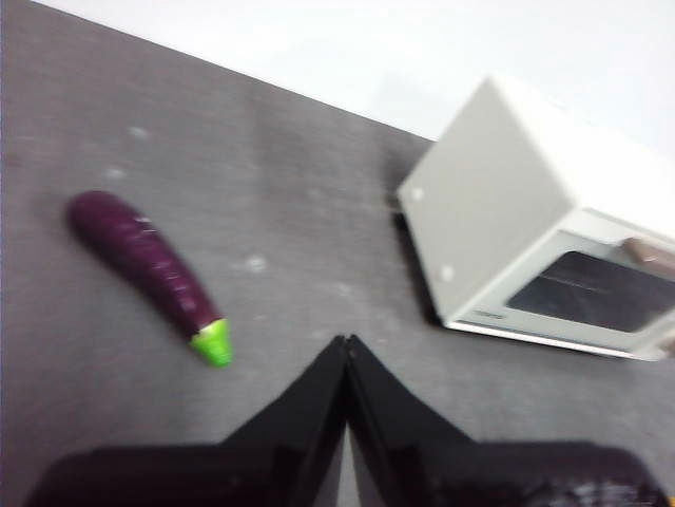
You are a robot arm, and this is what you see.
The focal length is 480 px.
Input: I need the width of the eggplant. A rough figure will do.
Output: Just about 4 centimetres.
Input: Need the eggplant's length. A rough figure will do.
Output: It comes to about 16 centimetres.
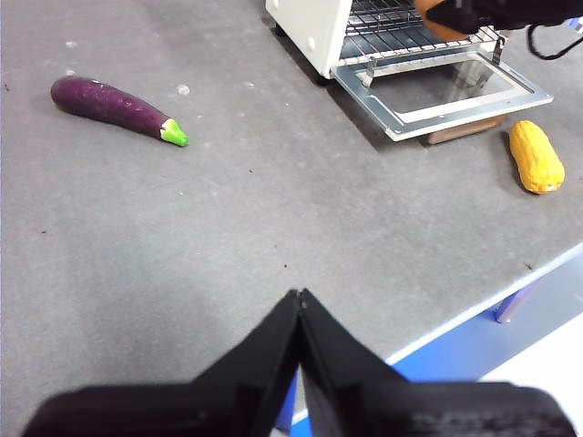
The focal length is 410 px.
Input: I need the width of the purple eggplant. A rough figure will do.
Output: Just about 4 centimetres.
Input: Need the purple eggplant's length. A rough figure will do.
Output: It comes to about 15 centimetres.
